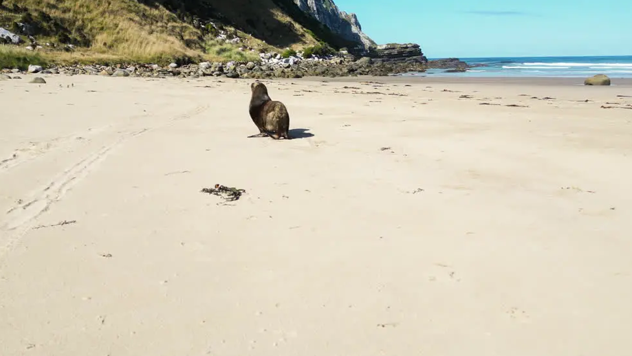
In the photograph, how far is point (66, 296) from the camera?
2943 millimetres

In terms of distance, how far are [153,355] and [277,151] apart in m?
5.03

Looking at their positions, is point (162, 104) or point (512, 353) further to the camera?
point (162, 104)

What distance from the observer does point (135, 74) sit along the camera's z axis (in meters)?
22.6

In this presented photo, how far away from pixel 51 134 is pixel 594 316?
7.56 metres

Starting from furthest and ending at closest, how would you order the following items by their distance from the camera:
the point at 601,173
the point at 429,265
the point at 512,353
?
1. the point at 601,173
2. the point at 429,265
3. the point at 512,353

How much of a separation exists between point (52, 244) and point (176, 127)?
5.79 m

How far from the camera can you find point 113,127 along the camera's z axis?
8972mm

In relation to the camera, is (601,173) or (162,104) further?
(162,104)

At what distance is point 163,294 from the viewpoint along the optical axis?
9.83 feet

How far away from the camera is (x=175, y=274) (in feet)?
10.7

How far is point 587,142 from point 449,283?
239 inches

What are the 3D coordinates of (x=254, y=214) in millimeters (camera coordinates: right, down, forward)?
(-495, 294, 4465)

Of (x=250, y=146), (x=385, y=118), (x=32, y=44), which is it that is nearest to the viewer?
(x=250, y=146)

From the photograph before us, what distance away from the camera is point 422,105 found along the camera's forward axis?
1363 centimetres

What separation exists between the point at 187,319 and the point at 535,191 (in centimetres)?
375

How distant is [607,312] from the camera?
2806 millimetres

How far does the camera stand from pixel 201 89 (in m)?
17.1

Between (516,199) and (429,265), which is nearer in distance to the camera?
(429,265)

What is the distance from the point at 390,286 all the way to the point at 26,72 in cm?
2152

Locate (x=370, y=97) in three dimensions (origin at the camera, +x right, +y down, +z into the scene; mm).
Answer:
(1607, -2352, 15972)

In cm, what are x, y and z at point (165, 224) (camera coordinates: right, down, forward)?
(-113, 35, 417)

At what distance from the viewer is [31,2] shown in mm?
30649
